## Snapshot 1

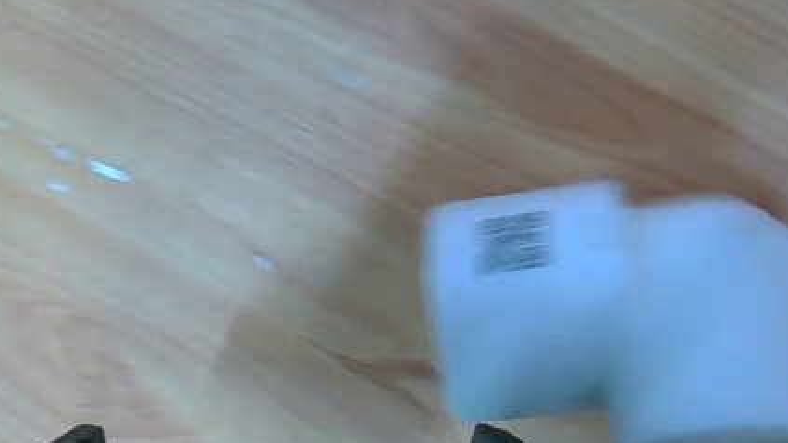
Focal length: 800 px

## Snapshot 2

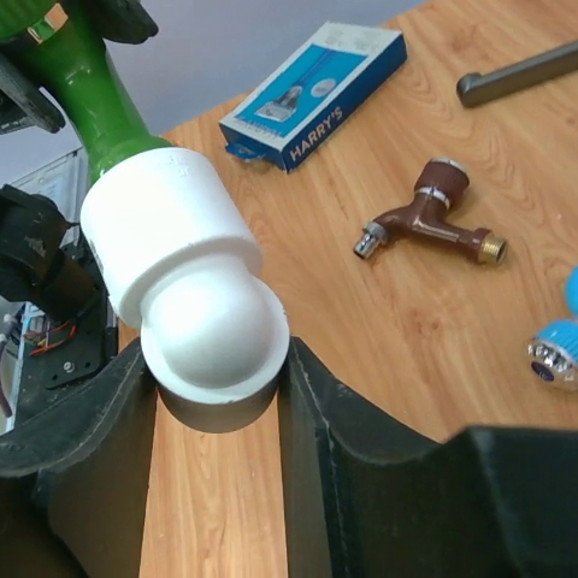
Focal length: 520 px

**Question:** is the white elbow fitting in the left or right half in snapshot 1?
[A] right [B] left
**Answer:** A

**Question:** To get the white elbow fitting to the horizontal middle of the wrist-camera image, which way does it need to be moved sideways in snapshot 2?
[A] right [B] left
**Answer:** A

